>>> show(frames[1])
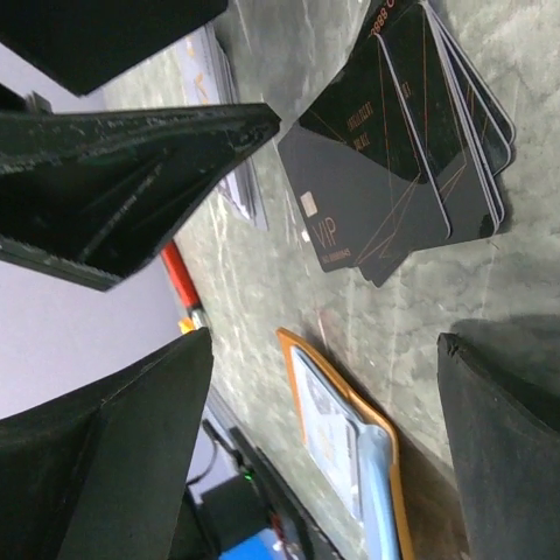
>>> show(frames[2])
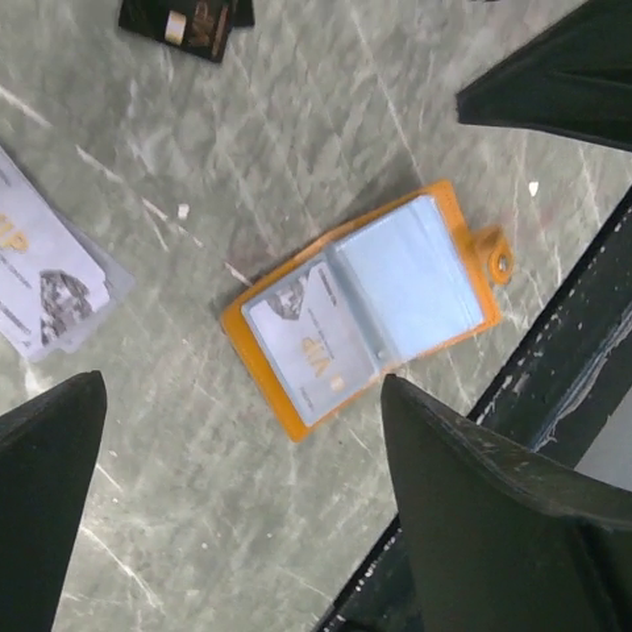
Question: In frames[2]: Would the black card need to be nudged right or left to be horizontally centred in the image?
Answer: right

